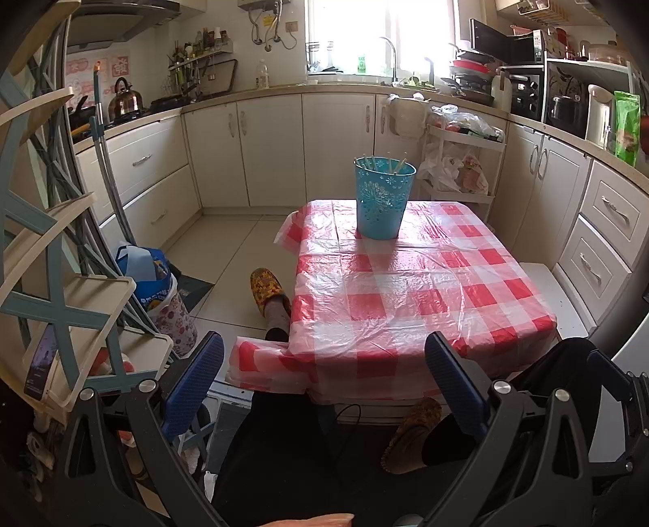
**Question:** From where this photo was taken, how far away is the surface at (x=227, y=161)?
**Answer:** 134.3 centimeters

**Question:** in the picture how much farther away the surface at (x=289, y=108) is than the surface at (x=298, y=389)
**Answer:** 75.6 centimeters

**Question:** Which is more close to camera, the surface at (x=426, y=382) or the surface at (x=372, y=154)?
**Answer:** The surface at (x=426, y=382)

**Question:** how far between the surface at (x=359, y=306) and the surface at (x=372, y=154)
**Answer:** 107.0 centimeters

**Question:** Can you tell if the surface at (x=245, y=112) is more than 190 centimeters away from the camera? Answer yes or no.
**Answer:** No

**Question:** distance from camera to the surface at (x=359, y=306)?
**Answer:** 39.2 centimeters

**Question:** I'd like to know the distance between the surface at (x=227, y=161) and the surface at (x=426, y=382).
**Answer:** 148.7 centimeters

